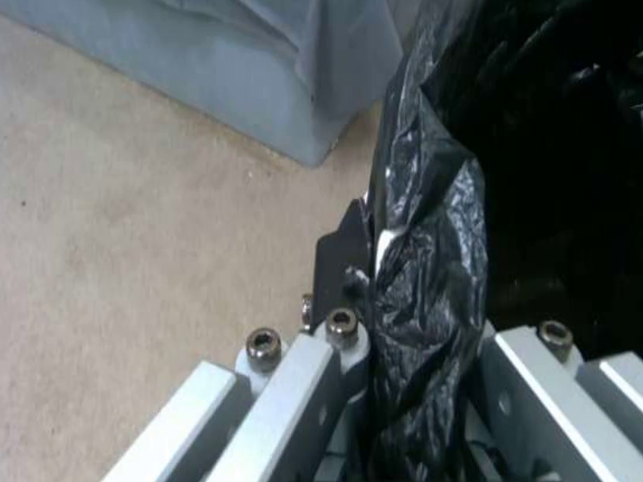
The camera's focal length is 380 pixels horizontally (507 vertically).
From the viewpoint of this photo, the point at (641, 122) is 18 cm away.
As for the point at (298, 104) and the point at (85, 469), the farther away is the point at (298, 104).
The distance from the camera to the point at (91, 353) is 50 cm.
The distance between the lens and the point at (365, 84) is 53 cm.
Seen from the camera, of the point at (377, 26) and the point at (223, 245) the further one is the point at (223, 245).
